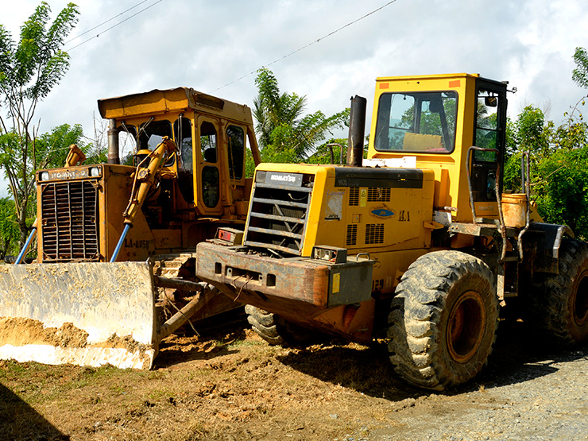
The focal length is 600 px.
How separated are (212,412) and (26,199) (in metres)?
11.9

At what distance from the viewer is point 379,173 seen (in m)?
6.08

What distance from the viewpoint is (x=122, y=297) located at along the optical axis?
6.59 metres

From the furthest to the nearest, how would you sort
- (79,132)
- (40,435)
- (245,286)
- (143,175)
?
(79,132)
(143,175)
(245,286)
(40,435)

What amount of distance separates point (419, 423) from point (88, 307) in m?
3.91

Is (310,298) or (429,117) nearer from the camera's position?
(310,298)

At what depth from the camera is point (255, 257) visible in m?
5.52

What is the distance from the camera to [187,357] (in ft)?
22.4

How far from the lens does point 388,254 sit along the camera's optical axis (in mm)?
6265

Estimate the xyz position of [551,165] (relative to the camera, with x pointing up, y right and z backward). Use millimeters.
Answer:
(1092, 5104, -12099)

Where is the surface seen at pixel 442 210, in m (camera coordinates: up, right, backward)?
(0.12, 1.64, -6.71)

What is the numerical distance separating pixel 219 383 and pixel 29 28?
12016mm

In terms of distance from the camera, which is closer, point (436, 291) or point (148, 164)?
point (436, 291)

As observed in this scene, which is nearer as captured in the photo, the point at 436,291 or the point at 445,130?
the point at 436,291

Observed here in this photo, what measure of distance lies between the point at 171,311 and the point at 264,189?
231 centimetres

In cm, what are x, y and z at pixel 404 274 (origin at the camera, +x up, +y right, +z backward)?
(-53, 107, -586)

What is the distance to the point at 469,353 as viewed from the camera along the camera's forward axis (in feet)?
19.7

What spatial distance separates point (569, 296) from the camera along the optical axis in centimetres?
747

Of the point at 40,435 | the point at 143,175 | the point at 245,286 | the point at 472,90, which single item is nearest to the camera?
the point at 40,435

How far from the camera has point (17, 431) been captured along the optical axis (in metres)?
4.49

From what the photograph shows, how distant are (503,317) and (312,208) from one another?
494 centimetres

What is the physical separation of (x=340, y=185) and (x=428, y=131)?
1.74 metres

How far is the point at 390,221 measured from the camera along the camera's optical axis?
6253 mm
